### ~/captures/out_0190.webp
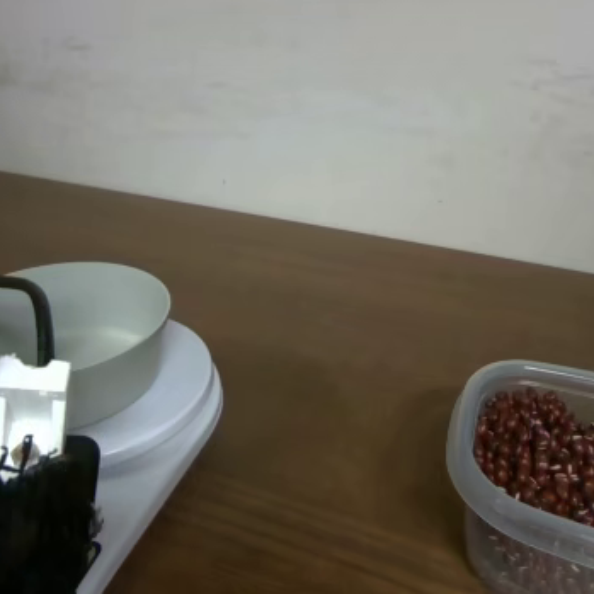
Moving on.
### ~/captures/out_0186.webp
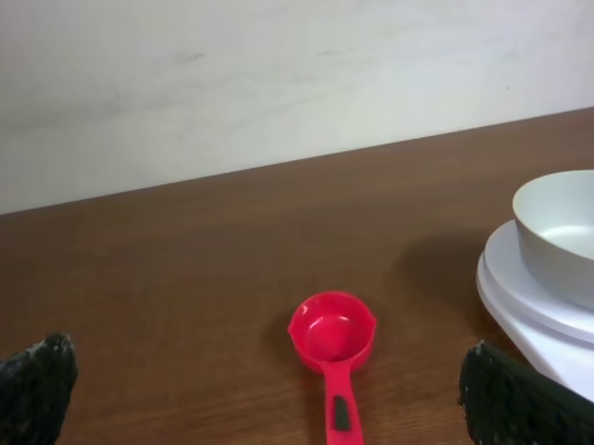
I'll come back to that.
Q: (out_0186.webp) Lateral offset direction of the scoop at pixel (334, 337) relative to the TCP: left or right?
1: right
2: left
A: 1
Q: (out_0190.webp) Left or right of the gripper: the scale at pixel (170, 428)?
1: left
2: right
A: 1
